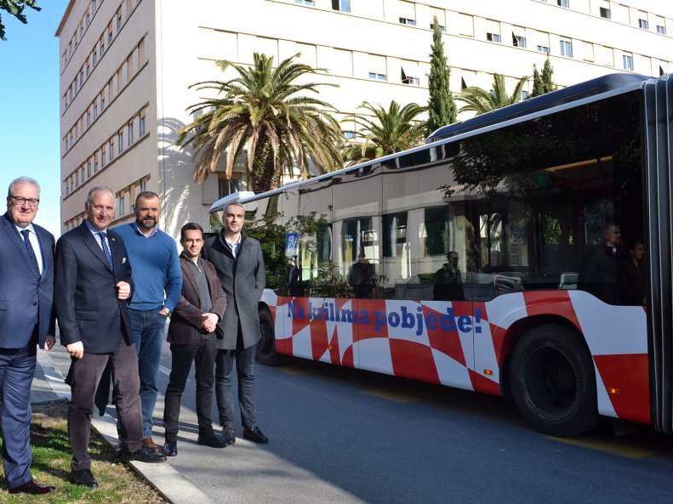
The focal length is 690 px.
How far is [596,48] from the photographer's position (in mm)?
43828

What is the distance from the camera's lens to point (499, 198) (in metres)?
6.57

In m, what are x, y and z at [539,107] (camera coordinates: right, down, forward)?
(2.11, -1.50, 7.30)

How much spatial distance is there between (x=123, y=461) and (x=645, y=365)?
12.8ft

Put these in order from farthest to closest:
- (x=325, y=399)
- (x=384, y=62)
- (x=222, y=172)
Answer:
(x=384, y=62) → (x=222, y=172) → (x=325, y=399)

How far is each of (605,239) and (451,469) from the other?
216 cm

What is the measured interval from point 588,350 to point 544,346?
1.55 feet

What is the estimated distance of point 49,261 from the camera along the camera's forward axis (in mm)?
4302

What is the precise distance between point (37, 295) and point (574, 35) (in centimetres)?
4420

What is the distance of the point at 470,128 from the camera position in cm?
837

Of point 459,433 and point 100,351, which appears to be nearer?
point 100,351

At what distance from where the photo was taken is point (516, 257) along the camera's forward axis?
6.38m

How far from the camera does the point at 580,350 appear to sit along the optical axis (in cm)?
583

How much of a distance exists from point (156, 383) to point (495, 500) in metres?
2.66

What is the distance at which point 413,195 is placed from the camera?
7639mm

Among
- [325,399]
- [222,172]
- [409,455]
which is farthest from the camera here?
[222,172]

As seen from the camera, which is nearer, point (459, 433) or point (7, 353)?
point (7, 353)

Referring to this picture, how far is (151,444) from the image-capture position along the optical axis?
5069 millimetres

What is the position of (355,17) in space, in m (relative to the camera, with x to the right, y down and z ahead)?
(0.91, -11.50, 34.08)

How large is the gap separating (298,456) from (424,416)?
1996 mm

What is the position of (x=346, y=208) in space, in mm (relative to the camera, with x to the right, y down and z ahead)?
(127, -550, 8811)

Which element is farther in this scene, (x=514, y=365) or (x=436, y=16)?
(x=436, y=16)

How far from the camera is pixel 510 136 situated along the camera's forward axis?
6504 millimetres
